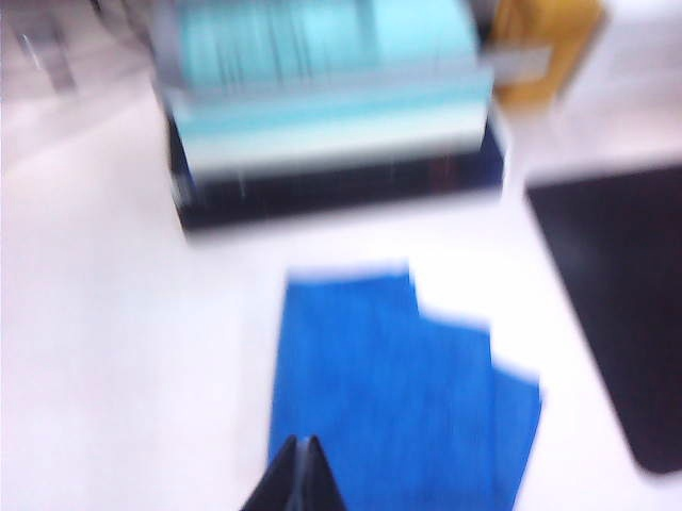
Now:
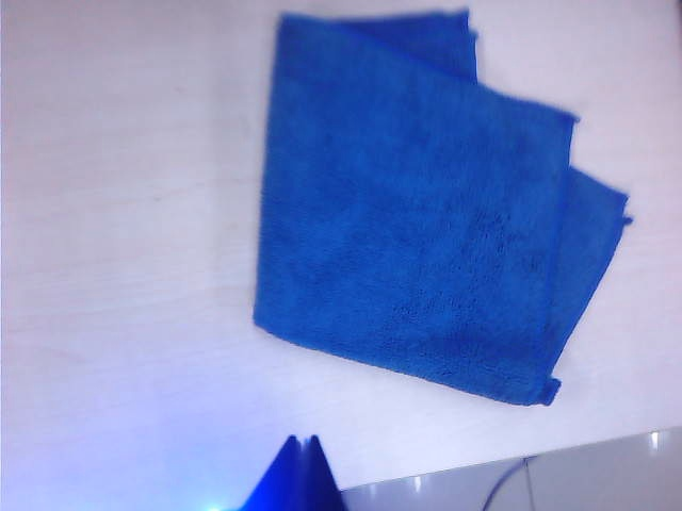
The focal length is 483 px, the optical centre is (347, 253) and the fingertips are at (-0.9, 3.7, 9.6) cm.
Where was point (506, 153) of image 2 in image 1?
[444, 360]
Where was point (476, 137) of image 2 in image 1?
[422, 350]
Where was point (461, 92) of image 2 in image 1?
[408, 321]
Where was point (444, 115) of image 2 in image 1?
[399, 336]
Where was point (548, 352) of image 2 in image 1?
[502, 503]
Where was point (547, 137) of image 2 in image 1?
[471, 348]
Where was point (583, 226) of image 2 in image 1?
[510, 407]
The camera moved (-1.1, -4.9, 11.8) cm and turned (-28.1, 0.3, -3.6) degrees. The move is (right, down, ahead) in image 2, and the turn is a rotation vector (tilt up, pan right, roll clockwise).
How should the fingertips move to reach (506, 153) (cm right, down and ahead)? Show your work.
In image 1: (444, 360)
Lens distortion: small
With the camera's turn undone = (444, 360) rotated by (28.1, -0.3, 3.6) degrees = (443, 124)
Disparity in x = 443 − 506 = -63 px
Pixels from centre = 443 − 347 = 96 px
Depth = (focal length × move right − pixels from centre × move ahead) / disparity = (483 × (-1.1) − 96 × 11.8) / (-63) = (-531.3 − 1132.8) / (-63) = -1664.1 / (-63) = 26.4 cm
Right of the camera = (x − centre x) × depth / focal length = (506 − 347) × 26.4 / 483 = 8.7 cm
Down from the camera = (y − centre y) × depth / focal length = (153 − 253) × 26.4 / 483 = -5.5 cm
Offset = (right, down, depth) − fingertips = (8.7, -5.5, 26.4) − (-0.9, 3.7, 9.6) = (9.6, -9.2, 16.8) cm
If I closed now, would that point be between the fingertips? no
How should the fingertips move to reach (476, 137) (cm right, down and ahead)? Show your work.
In image 1: (422, 350)
Lens distortion: small
With the camera's turn undone = (422, 350) rotated by (28.1, -0.3, 3.6) degrees = (422, 113)
Disparity in x = 422 − 476 = -54 px
Pixels from centre = 422 − 347 = 75 px
Depth = (focal length × move right − pixels from centre × move ahead) / disparity = (483 × (-1.1) − 75 × 11.8) / (-54) = (-531.3 − 885) / (-54) = -1416.3 / (-54) = 26.2 cm
Right of the camera = (x − centre x) × depth / focal length = (476 − 347) × 26.2 / 483 = 7.0 cm
Down from the camera = (y − centre y) × depth / focal length = (137 − 253) × 26.2 / 483 = -6.3 cm
Offset = (right, down, depth) − fingertips = (7.0, -6.3, 26.2) − (-0.9, 3.7, 9.6) = (7.9, -10.0, 16.6) cm
If I closed now, would that point be between the fingertips? no
